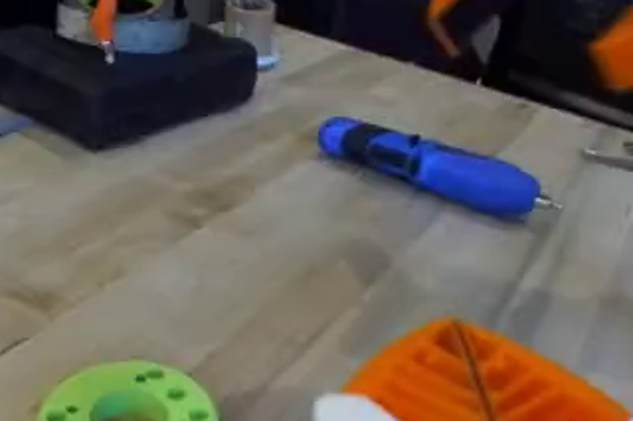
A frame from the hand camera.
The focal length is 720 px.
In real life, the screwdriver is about 21 cm long.
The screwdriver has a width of 4 cm.
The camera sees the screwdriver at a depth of 63 cm.
